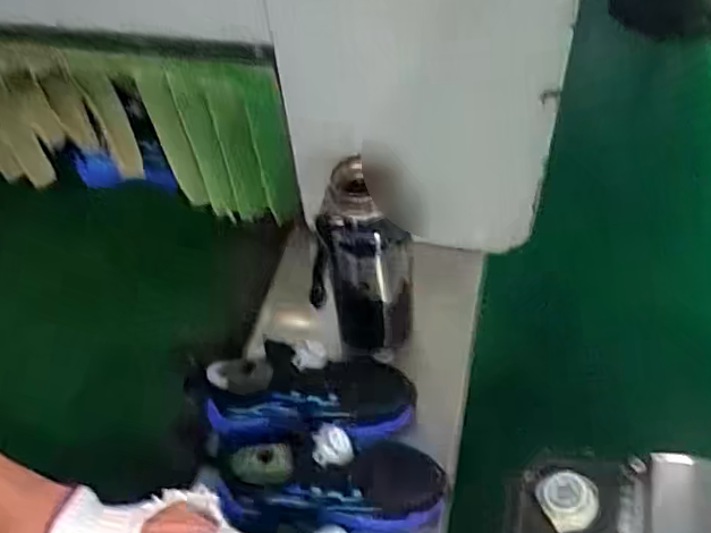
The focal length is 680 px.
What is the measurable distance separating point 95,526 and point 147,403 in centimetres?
69.6

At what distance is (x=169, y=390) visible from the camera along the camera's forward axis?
3.597 feet

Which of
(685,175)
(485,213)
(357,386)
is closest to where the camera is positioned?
(357,386)

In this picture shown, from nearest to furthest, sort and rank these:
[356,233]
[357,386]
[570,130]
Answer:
[356,233] → [357,386] → [570,130]

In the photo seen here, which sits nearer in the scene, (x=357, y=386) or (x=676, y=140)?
(x=357, y=386)

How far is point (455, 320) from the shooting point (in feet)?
2.878

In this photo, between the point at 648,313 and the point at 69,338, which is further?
the point at 648,313

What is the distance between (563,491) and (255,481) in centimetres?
25.4

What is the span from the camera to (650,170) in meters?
1.701

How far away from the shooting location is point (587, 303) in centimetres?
182.5

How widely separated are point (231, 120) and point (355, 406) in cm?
34.5

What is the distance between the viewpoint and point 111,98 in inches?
30.79

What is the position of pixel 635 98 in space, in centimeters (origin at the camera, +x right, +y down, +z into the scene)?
(65.8, -39.6, 160.3)

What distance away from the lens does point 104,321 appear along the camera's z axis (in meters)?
1.079

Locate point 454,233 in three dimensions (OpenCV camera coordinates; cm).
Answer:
(11.4, -3.9, 79.1)

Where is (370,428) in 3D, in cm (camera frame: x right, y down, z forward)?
(1.4, 15.6, 65.6)

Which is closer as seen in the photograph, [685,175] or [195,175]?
[195,175]

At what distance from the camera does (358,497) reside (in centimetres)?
58.1

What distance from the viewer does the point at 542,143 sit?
0.669m

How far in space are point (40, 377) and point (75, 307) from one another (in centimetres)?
12.9

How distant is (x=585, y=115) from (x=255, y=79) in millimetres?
1087

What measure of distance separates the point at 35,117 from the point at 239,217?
269mm

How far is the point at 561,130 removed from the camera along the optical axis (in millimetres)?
1547
